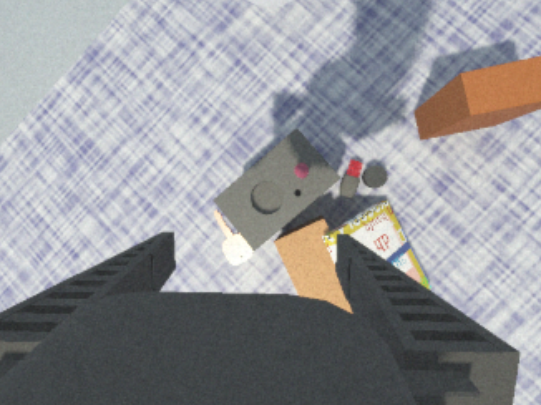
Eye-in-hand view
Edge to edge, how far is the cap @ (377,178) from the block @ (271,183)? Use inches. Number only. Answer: 1.0
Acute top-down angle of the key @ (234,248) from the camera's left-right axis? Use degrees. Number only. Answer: 58
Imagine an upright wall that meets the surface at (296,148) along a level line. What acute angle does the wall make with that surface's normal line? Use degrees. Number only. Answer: 0
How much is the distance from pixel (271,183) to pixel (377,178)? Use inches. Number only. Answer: 4.1
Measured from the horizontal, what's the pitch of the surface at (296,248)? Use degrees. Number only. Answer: 0
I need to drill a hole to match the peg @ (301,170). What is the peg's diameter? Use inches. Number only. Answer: 0.4
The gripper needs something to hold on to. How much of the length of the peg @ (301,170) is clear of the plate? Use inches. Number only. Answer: 0.6
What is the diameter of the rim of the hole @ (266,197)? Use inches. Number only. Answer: 1.0
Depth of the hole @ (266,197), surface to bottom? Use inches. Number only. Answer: 0.3
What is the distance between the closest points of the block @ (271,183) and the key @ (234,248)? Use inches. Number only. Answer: 0.6
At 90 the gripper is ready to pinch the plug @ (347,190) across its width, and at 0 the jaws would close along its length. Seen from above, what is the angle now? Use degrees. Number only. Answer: 72
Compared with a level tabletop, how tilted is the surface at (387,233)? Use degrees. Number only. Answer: 44
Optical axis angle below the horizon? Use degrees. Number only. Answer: 82
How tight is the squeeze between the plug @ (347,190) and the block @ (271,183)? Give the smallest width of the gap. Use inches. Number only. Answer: 0.2
